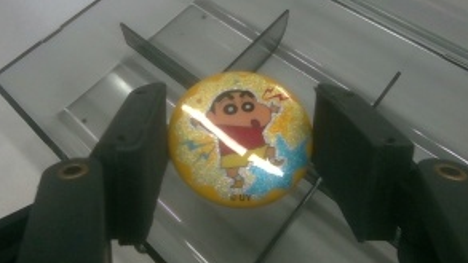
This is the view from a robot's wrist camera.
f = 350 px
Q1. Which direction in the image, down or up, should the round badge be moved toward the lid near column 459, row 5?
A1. up

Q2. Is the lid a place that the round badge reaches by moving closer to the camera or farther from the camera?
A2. farther

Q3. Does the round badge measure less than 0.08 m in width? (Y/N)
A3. Y

